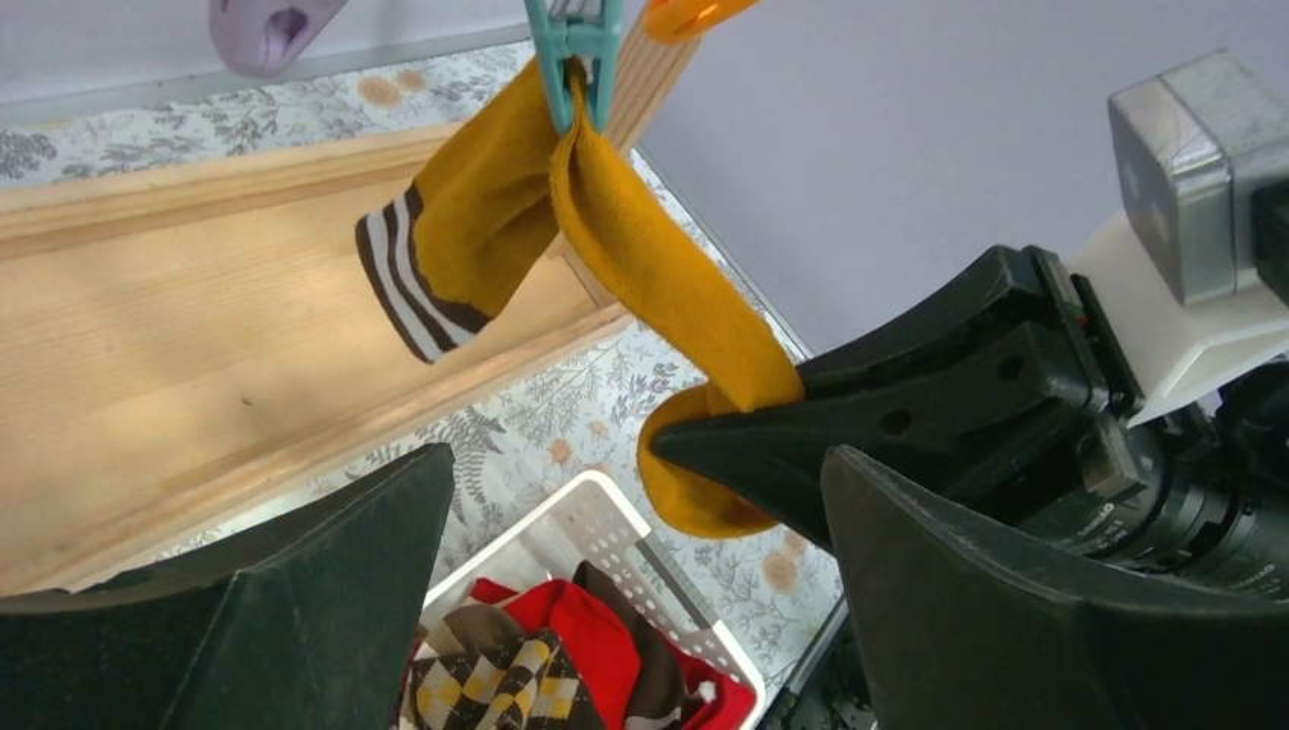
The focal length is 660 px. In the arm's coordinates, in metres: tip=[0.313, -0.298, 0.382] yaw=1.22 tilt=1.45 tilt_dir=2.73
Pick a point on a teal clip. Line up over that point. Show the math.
Teal clip: at (575, 34)
Spot straight below the gripper: (371, 664)
Gap right in the picture ≈ -0.037 m (measured parallel to the ground, though from here the point appears right of the landing spot)
Gap up in the picture ≈ 0.083 m
Picture right, in the arm's axes = (cos(yaw), sin(yaw)) = (cos(1.22), sin(1.22)) = (0.344, 0.939)
Picture up, in the arm's axes = (-sin(yaw), cos(yaw)) = (-0.939, 0.344)
Move = gap right × picture right + gap up × picture up = -0.037 × (0.344, 0.939) + 0.083 × (-0.939, 0.344) = (-0.091, -0.006) m
Target = tip + move = (0.313, -0.298) + (-0.091, -0.006) = (0.222, -0.304) m
Length of the move = √((-0.091)² + (-0.006)²) = 0.091 m
Lined up to begin with (within 0.02 m)? 0.091 ≥ 0.02, so no
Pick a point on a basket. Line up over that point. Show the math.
Basket: at (584, 525)
Spot straight below the gripper: (371, 664)
Gap right in the picture ≈ 0.131 m
Gap up in the picture ≈ 0.107 m
Picture right, in the arm's axes = (cos(yaw), sin(yaw)) = (cos(1.22), sin(1.22)) = (0.344, 0.939)
Picture up, in the arm's axes = (-sin(yaw), cos(yaw)) = (-0.939, 0.344)
Move = gap right × picture right + gap up × picture up = 0.131 × (0.344, 0.939) + 0.107 × (-0.939, 0.344) = (-0.055, 0.160) m
Target = tip + move = (0.313, -0.298) + (-0.055, 0.160) = (0.258, -0.138) m
Length of the move = √((-0.055)² + 0.160²) = 0.169 m
Lined up to begin with (within 0.02 m)? 0.169 ≥ 0.02, so no
